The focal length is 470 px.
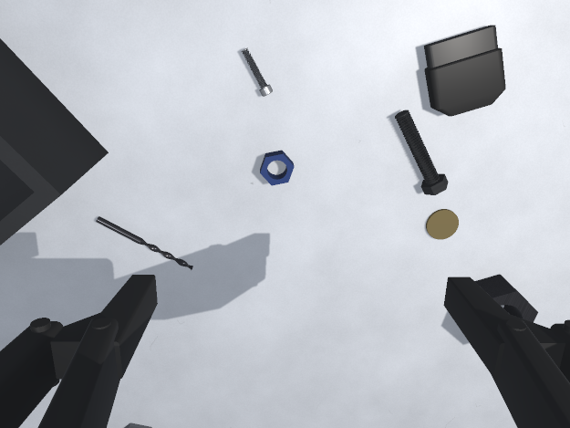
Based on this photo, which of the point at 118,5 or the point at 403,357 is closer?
the point at 118,5

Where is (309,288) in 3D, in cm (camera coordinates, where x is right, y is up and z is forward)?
(1.5, -4.6, 28.7)

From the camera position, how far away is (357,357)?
1.013 feet

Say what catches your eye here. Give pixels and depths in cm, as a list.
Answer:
- plug (464,71): 23.1 cm
- bolt (257,74): 23.3 cm
- nut (278,177): 25.3 cm
- coin (441,224): 27.3 cm

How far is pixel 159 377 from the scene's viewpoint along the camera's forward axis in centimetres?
30.6

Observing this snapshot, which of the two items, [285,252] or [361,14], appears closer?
[361,14]

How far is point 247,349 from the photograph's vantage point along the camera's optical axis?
301 mm

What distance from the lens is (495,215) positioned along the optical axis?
0.275 m

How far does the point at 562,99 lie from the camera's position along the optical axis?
0.824ft

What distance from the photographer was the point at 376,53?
0.236 meters

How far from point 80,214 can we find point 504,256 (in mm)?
251

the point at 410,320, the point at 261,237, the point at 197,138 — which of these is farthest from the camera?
the point at 410,320

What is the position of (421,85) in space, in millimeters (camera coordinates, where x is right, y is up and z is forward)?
(71, 67, 244)

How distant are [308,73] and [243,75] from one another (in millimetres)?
33

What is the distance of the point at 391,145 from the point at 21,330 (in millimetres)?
247

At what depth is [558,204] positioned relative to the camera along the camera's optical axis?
0.275 metres

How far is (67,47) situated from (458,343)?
28.8 centimetres

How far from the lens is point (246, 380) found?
31.1 centimetres
